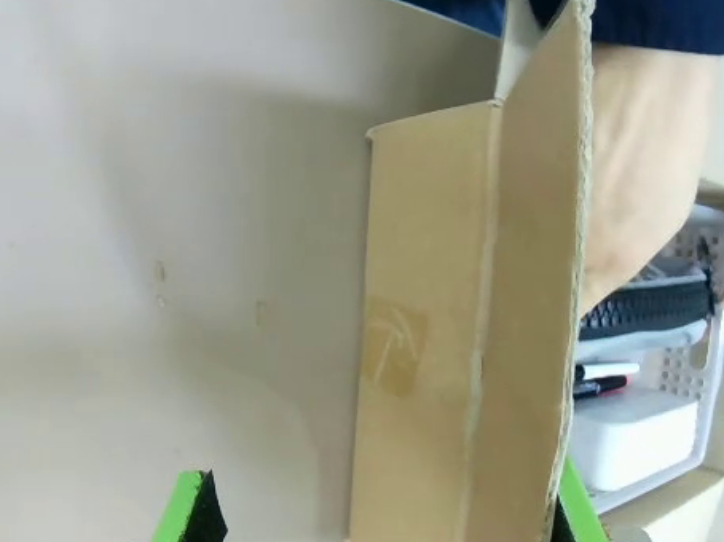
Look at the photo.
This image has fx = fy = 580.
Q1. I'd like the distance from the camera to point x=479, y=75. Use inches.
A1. The depth is 14.2 in.

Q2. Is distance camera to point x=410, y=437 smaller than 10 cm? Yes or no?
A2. no

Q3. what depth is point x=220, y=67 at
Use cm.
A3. About 27.3 cm from the camera.

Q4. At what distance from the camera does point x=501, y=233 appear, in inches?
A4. Roughly 8.3 in from the viewpoint.

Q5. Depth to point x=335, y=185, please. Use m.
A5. Estimated at 0.311 m.

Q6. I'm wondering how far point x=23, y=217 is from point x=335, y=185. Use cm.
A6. About 16.1 cm apart.

